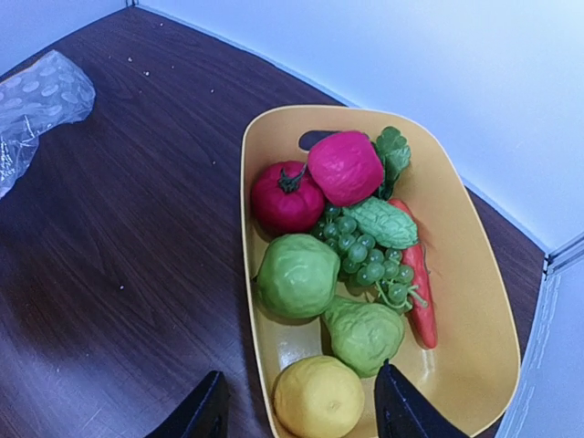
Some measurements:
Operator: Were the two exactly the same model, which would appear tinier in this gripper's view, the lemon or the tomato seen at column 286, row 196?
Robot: the tomato
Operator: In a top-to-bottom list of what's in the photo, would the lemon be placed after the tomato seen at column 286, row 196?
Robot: yes
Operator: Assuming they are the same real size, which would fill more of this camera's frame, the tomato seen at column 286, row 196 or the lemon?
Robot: the lemon
